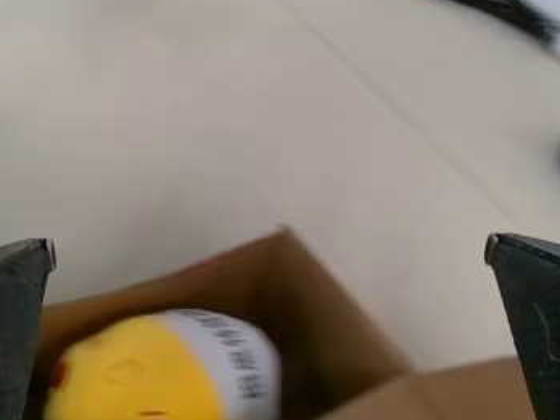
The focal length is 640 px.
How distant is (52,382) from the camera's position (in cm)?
21.2

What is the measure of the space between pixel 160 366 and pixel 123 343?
1.6cm

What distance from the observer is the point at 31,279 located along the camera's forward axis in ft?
0.31

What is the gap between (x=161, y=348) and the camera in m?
0.21

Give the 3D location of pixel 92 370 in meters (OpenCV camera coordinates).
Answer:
(-0.063, 0.054, 0.206)

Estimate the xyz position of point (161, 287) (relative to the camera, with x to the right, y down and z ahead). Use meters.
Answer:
(-0.046, 0.030, 0.244)

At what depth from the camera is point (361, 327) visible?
0.792ft

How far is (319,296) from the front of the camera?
0.839 ft

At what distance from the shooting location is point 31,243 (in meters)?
0.10

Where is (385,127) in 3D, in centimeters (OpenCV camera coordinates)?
(8.1, -6.4, 50.3)

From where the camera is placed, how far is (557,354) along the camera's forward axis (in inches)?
3.30

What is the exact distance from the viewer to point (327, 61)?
568 millimetres

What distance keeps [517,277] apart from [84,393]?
153 mm

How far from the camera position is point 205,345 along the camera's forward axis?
0.22 m

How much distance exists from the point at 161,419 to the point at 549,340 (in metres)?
0.14
